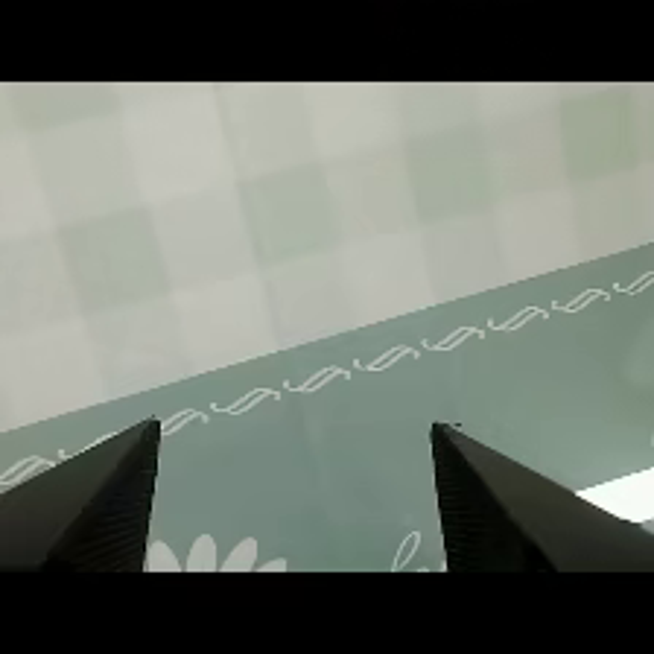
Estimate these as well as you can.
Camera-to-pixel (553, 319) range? 0.354 m.
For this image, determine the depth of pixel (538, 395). 0.359 m.
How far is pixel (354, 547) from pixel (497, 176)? 0.195 m.
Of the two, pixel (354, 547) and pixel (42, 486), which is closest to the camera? Pixel (42, 486).
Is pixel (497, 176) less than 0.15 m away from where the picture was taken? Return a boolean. False
